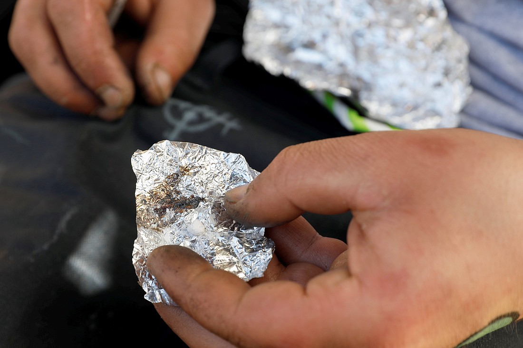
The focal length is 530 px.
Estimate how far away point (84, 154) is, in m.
0.278
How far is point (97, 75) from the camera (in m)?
0.290
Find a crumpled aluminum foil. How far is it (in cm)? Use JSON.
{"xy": [193, 211], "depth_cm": 22.9}
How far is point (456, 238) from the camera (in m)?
0.167
